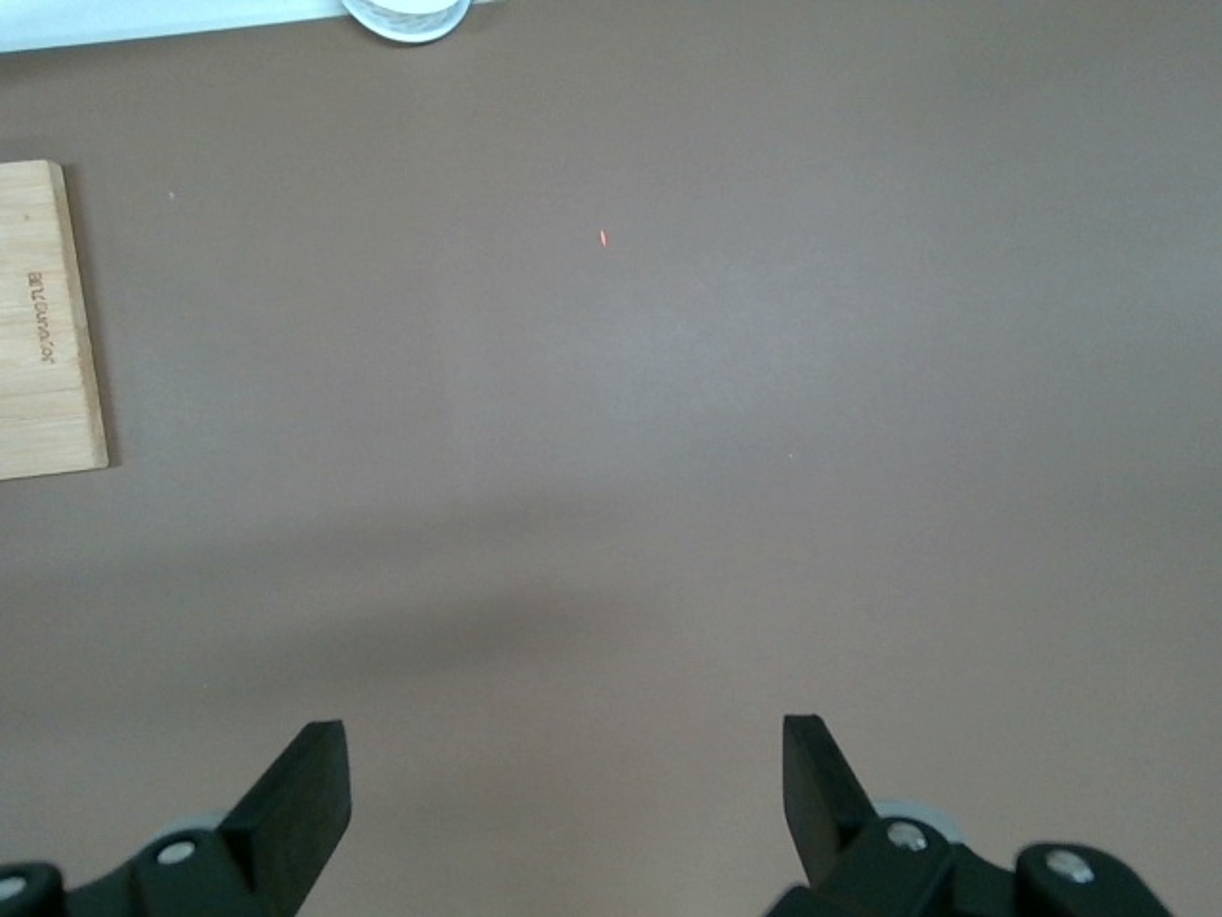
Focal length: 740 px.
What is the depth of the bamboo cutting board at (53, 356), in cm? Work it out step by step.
Physical size ≈ 23.5 cm
Edges: (53, 163), (53, 472)
Size in the image = 472 - 163 = 309 px
Distance = focal length * physical size / size in the image = 740 * 23.5 / 309 = 56.3 cm
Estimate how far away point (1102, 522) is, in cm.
60.2
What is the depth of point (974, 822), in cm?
61.3
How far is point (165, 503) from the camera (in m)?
0.586
